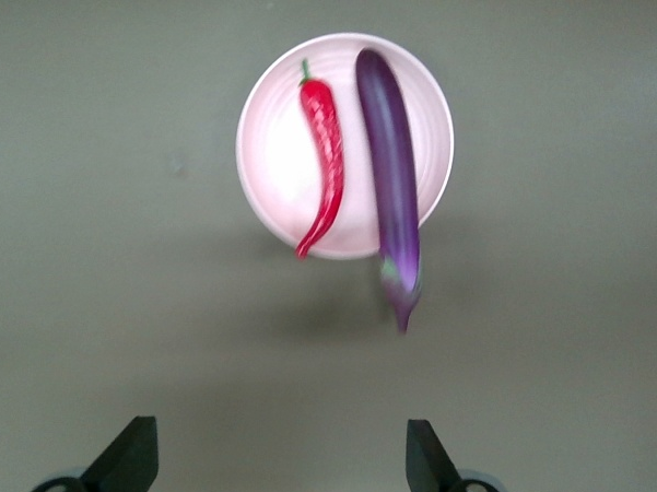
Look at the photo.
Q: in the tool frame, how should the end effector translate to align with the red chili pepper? Adjust 1.4 centimetres to the right and 19.7 centimetres up.
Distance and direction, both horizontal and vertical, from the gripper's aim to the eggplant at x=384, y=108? That's 7.3 centimetres to the right and 18.0 centimetres up.
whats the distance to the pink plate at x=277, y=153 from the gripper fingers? The fingertips are 29.3 centimetres from the pink plate.
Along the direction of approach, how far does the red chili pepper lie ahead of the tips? 22.7 centimetres or so.
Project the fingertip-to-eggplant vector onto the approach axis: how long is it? 21.5 centimetres or so.
